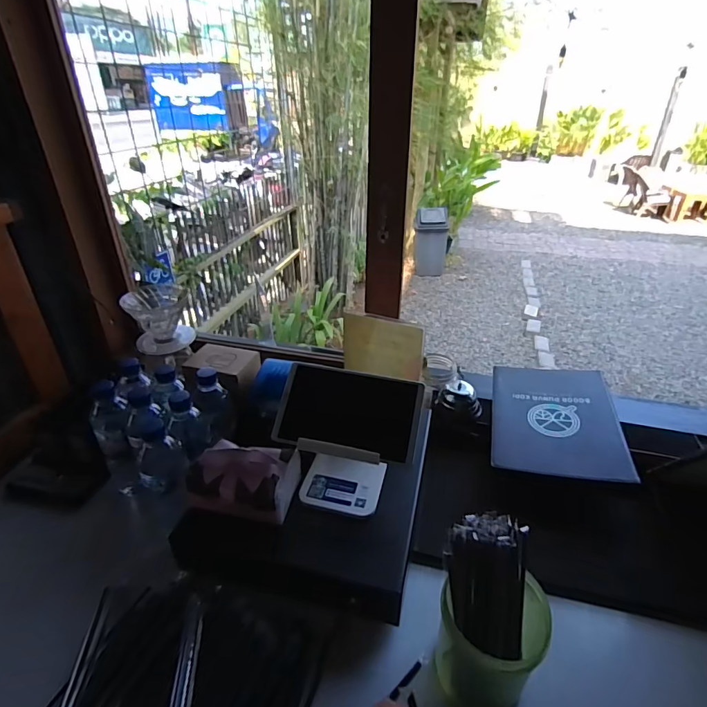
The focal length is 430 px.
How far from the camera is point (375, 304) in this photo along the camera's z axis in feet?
2.848

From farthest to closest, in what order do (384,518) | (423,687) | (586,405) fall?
(586,405), (384,518), (423,687)

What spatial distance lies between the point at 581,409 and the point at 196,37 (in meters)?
2.444

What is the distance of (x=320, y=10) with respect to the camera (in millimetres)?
2290

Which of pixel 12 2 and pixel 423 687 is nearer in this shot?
pixel 423 687

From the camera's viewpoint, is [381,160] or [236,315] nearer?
[381,160]

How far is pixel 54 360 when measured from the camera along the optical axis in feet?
2.964

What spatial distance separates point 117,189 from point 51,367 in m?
1.194

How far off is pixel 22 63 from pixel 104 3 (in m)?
1.167

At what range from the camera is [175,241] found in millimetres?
2250

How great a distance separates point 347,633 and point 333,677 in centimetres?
4.9

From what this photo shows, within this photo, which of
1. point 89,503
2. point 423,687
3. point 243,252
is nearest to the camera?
point 423,687

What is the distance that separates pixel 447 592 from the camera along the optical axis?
50.4 cm

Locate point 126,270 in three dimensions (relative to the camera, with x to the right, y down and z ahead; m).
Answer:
(-0.536, -0.199, 1.028)

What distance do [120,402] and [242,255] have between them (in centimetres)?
224.9

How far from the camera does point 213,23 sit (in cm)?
210.4

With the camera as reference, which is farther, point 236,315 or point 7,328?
point 236,315

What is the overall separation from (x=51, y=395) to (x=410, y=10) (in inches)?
38.20

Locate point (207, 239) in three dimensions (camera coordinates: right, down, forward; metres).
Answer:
(-0.834, -0.663, 2.464)

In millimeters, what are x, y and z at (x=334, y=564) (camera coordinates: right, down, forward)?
(-24, 301, 633)

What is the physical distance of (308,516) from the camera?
64.7 centimetres

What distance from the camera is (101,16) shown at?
1.542 metres

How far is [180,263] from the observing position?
2.213m
